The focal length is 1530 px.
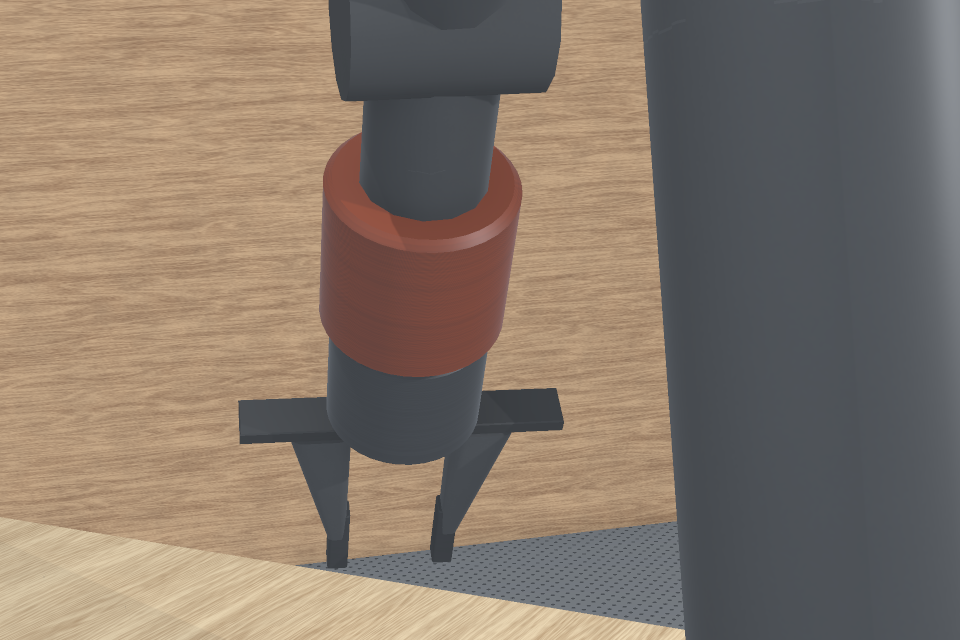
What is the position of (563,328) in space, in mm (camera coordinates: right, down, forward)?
(200, 20, 3678)

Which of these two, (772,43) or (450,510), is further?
(450,510)

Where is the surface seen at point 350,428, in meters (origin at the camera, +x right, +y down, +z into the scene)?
(-0.049, 0.041, 0.579)

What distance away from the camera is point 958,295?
0.176 m

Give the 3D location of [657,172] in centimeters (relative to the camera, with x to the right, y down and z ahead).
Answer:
(2.2, -1.8, 19.2)

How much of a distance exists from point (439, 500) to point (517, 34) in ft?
0.857

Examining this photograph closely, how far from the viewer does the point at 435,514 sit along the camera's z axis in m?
0.659

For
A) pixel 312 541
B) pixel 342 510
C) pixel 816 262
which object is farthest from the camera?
pixel 312 541

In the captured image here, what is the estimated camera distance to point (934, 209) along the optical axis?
17.5 cm

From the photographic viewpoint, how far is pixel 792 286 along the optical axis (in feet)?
0.577

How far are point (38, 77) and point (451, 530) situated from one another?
2864 millimetres

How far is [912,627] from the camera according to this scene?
0.174 m

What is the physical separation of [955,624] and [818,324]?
1.48 inches

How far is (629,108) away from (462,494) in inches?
120.40

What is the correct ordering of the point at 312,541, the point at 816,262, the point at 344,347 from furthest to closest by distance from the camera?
the point at 312,541, the point at 344,347, the point at 816,262

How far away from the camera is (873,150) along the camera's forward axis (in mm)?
174

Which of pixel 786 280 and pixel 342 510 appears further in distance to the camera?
pixel 342 510

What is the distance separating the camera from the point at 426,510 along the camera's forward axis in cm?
367.7

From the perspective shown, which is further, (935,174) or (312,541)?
(312,541)

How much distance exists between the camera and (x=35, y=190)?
333.5cm

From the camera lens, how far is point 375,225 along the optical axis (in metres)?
0.501

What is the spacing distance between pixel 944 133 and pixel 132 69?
330.7cm

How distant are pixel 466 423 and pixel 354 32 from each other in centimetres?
19.2
